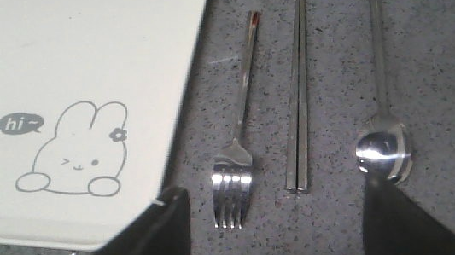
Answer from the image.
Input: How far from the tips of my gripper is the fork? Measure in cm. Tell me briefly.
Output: 15.5 centimetres, roughly.
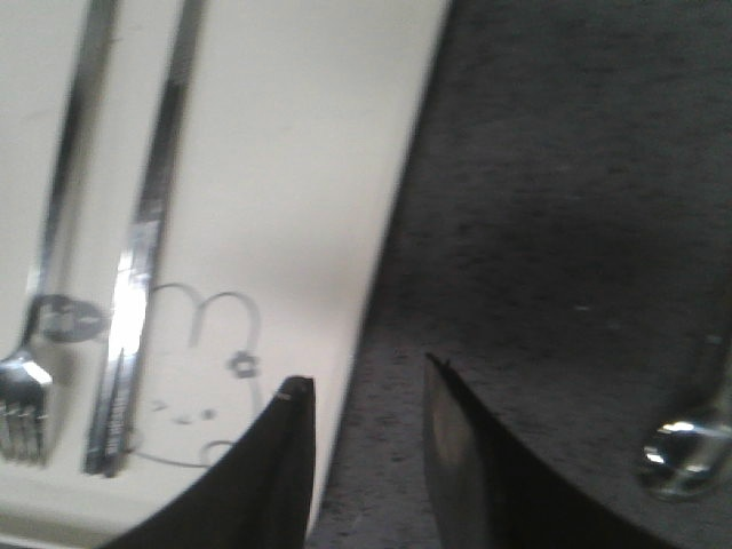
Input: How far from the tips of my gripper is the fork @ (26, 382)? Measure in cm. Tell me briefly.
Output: 15.9 centimetres, roughly.
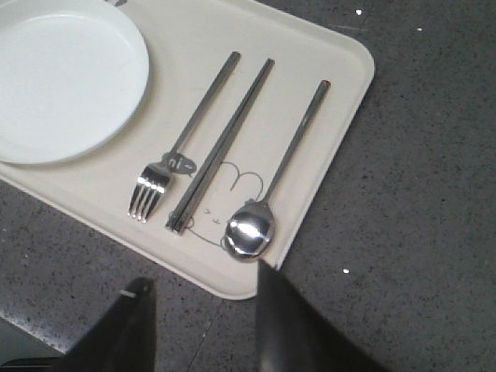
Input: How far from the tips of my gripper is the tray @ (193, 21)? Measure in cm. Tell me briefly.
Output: 38.0 centimetres, roughly.
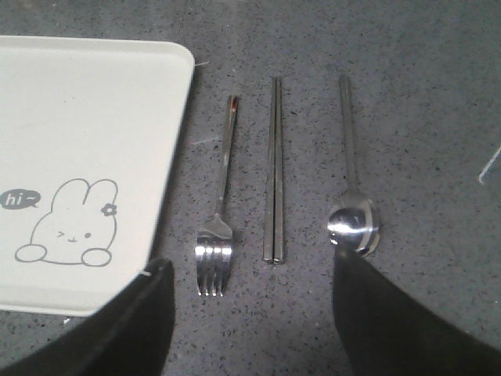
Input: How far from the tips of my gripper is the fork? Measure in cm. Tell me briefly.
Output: 15.4 centimetres, roughly.
